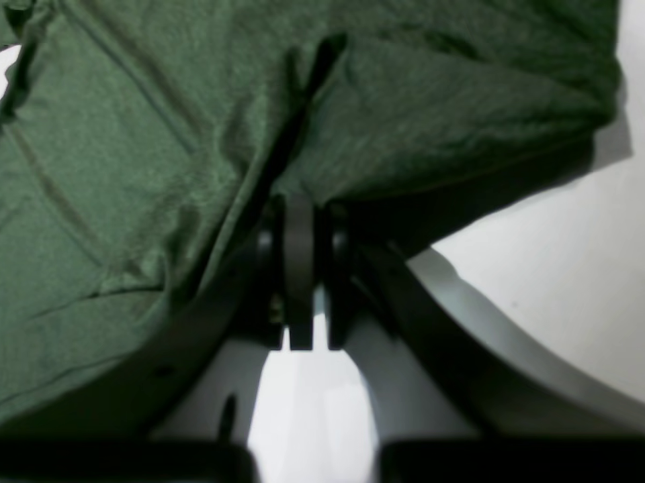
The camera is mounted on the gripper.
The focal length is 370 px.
In camera coordinates, the point at x=594, y=160 has a depth of 10.0 cm.
The depth gap between the point at x=419, y=294 and the farther point at x=299, y=458 is 7.3 cm.
The point at x=531, y=355 is at a depth of 10.5 cm.
The camera is separated from the point at x=520, y=180 by 10.7 cm.
The range from the camera to the point at x=383, y=186 is 11.4 cm.
From the lens, the point at x=287, y=450 is about 15.2 cm away.
